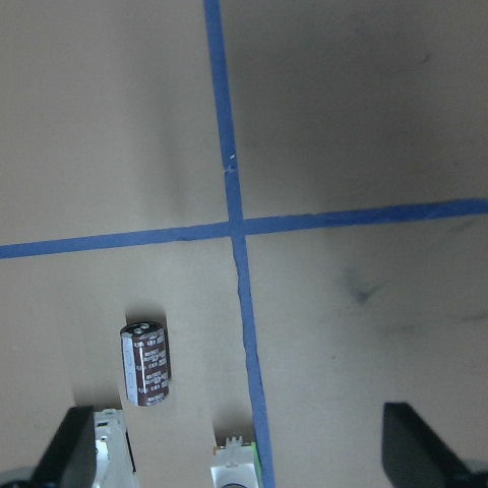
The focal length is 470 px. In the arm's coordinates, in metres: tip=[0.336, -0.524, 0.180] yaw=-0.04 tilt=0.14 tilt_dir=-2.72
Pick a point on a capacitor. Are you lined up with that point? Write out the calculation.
Capacitor: pixel (145, 362)
Going straight down, the gripper lands at: (247, 286)
Offset right in the image ≈ -0.066 m
Offset up in the image ≈ -0.046 m
Image right, in the arm's axes = (cos(yaw), sin(yaw)) = (cos(-0.04), sin(-0.04)) = (0.999, -0.040)
Image up, in the arm's axes = (-sin(yaw), cos(yaw)) = (0.040, 0.999)
Move = offset right × image right + offset up × image up = -0.066 × (0.999, -0.040) + (-0.046) × (0.040, 0.999) = (-0.068, -0.043) m
Goal = tip + move = (0.336, -0.524) + (-0.068, -0.043) = (0.268, -0.567) m
Length of the move = √((-0.068)² + (-0.043)²) = 0.080 m
Lined up (within 0.02 m)? 0.080 ≥ 0.02, so no
